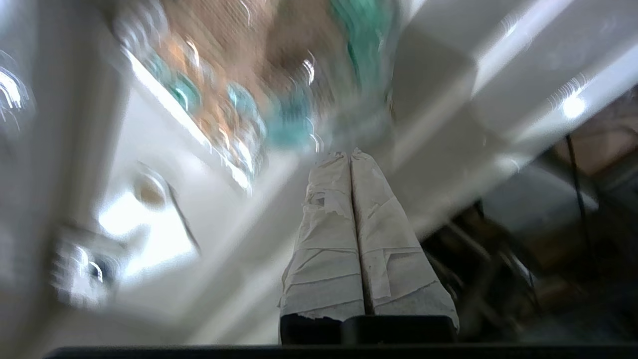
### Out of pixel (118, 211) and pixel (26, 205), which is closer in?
Pixel (26, 205).

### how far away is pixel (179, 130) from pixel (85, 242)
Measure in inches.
About 12.1 inches.

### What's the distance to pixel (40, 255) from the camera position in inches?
About 19.5 inches.

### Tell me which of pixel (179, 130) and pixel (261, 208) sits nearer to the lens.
Pixel (179, 130).

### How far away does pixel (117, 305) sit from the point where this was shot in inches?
About 26.6 inches.

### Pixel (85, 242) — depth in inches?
About 21.4 inches.

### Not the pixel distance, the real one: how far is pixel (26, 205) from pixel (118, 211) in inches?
About 5.0 inches.

